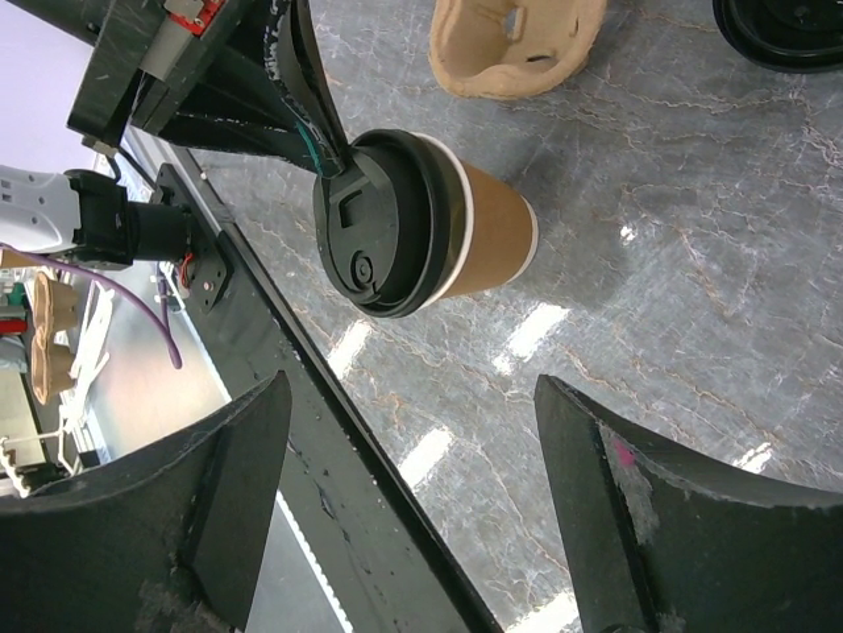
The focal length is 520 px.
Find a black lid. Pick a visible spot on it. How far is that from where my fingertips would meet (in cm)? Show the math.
Where the fingertips would meet: at (412, 390), depth ≈ 14.9 cm
Black lid: at (385, 211), depth ≈ 22.2 cm
Ahead = object depth - fingertip depth = 22.2 - 14.9 = 7.3 cm
Right of the fingertips ≈ -1.3 cm
Down from the fingertips ≈ -6.6 cm
Straight-line distance = √(ahead² + right² + down²) = √(7.3² + (-1.3)² + (-6.6)²) = 9.9 cm
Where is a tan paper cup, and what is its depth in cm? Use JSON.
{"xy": [495, 249], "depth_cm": 26.0}
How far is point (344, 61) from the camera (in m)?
0.414
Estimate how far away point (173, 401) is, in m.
0.635
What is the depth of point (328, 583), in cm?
44.7
